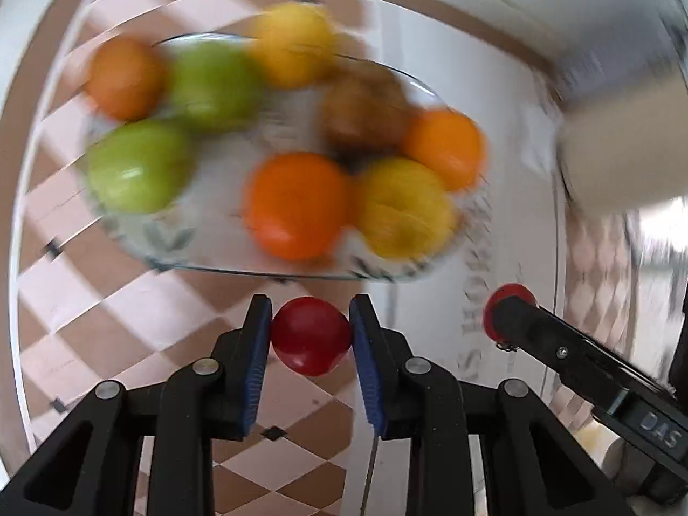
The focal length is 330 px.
### Quick one: is the dark orange at 298,194 under 100 millimeters wide? Answer in JSON.
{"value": true}

### Could you estimate how far the lemon at 406,214 is from the camera in millimeters? Answer in JSON.
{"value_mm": 173}

### Does the lemon at 406,214 measure less than 96 millimeters from side to side? Answer in JSON.
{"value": true}

### Which is closer: the fruit bowl, the dark orange at 298,194? Answer in JSON.
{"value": "dark orange"}

